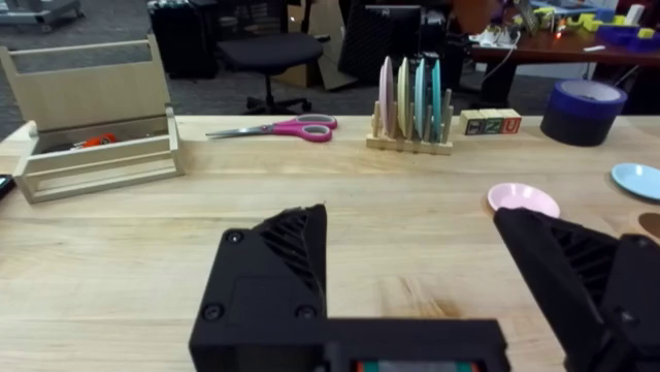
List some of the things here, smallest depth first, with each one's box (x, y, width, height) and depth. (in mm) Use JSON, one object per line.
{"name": "pink plate", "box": [488, 183, 72, 35], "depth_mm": 470}
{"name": "light blue plate", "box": [610, 163, 50, 37], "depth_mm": 500}
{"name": "light blue plate", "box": [415, 59, 11, 79], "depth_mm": 503}
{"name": "yellow plate", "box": [397, 58, 13, 78], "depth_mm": 509}
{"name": "pink plate", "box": [378, 57, 18, 80], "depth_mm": 512}
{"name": "orange tool", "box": [74, 133, 44, 16], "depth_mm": 519}
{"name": "light blue plate", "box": [430, 60, 12, 83], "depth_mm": 543}
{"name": "blue tape roll", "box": [548, 80, 79, 39], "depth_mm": 545}
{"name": "wooden box", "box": [0, 35, 184, 168], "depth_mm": 554}
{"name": "wooden letter block", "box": [465, 119, 21, 16], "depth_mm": 597}
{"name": "wooden letter block", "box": [484, 118, 19, 16], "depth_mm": 600}
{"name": "pink scissors", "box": [206, 114, 131, 29], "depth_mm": 602}
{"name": "wooden letter block", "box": [501, 118, 19, 16], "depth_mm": 603}
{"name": "black office chair", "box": [217, 0, 106, 115], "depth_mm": 2063}

